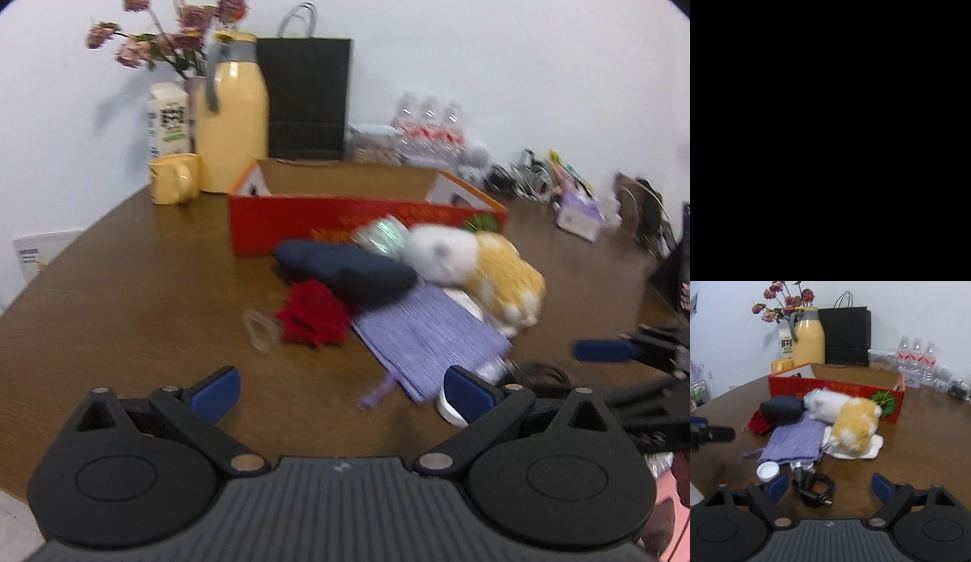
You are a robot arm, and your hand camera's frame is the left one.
how far away is the spot at pixel (x=376, y=15) from the camera in this shot
Give it in mm. Number only.
579

Work out how far the purple pouch at (x=425, y=336) is from the camera's viewpoint. Give it in mm. Number only.
230

Can you tell how far the spot at pixel (x=475, y=35) is from the camera? Give it in mm. Number only.
609

Quick sanity check: the red box at (x=345, y=217) more than 200 mm out from the camera? (yes/no)
yes

